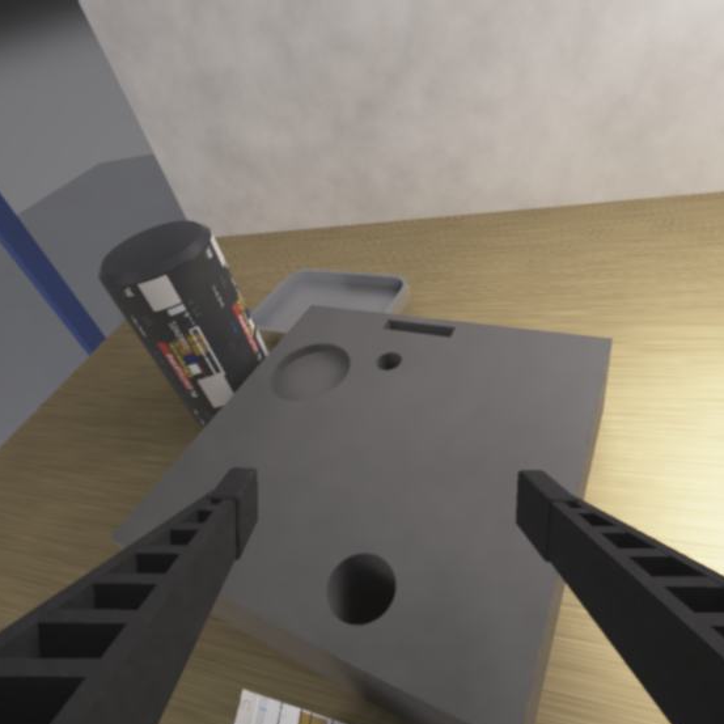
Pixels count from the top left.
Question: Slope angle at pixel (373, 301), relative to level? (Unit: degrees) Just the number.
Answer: 0

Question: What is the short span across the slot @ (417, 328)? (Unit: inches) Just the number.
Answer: 0.3

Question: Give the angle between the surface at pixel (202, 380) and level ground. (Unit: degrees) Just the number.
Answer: 90

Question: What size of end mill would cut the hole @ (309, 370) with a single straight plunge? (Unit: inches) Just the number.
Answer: 1.8

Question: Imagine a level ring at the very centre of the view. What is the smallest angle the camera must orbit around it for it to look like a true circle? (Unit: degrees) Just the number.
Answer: 51

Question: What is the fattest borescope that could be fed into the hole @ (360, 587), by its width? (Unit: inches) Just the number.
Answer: 1.0

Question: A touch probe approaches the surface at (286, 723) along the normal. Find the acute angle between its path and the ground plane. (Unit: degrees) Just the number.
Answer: 34

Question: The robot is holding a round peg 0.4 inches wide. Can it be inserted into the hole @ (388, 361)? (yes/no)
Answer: yes

